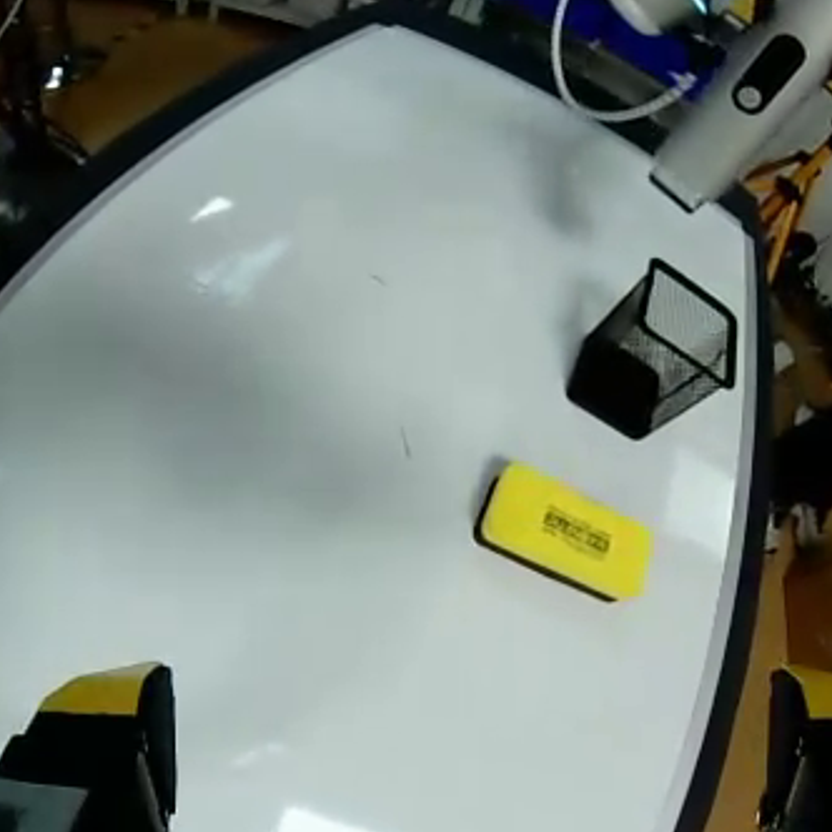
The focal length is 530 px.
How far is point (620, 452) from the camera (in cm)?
37.6
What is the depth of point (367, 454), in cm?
30.9
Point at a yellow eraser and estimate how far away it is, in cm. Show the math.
Location: (545, 525)
Endpoints: (550, 575), (584, 500)
Size in the image = sqrt((584 - 550)**2 + (575 - 500)**2) = 82 px
Physical size ~ 5.0 cm
Distance = focal length * physical size / size in the image = 530 * 5.0 / 82 = 32.3 cm
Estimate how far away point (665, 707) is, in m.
0.310
